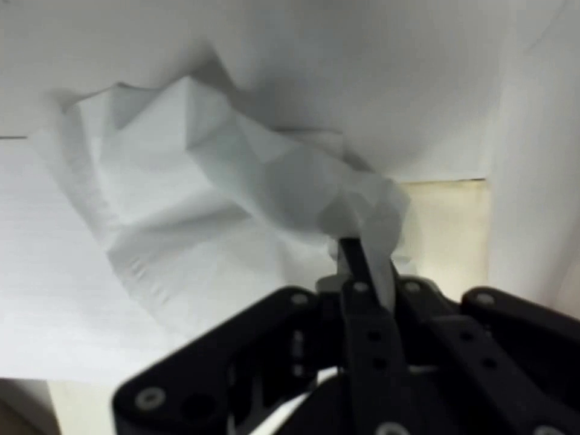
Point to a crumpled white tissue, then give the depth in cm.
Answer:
[227, 188], 16.9 cm
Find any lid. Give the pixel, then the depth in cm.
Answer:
not in this picture
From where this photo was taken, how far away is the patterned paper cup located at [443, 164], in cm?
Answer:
not in frame
